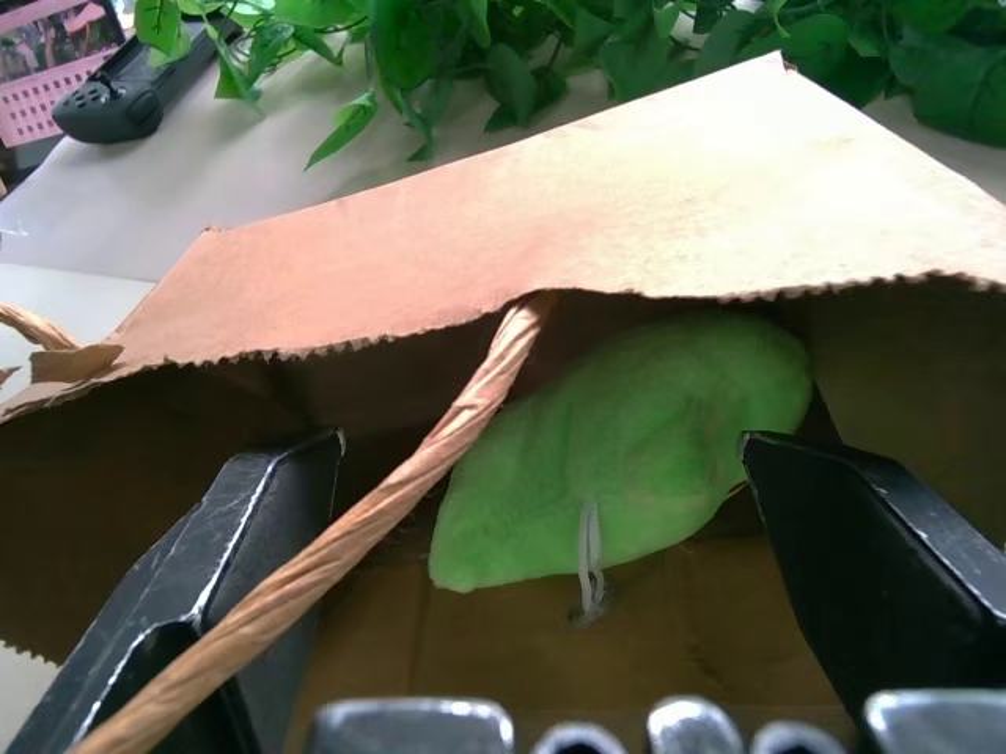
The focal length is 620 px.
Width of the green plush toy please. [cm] 5 cm, roughly.
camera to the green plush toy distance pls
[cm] It's 13 cm away.
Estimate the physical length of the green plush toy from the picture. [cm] It comes to about 9 cm.
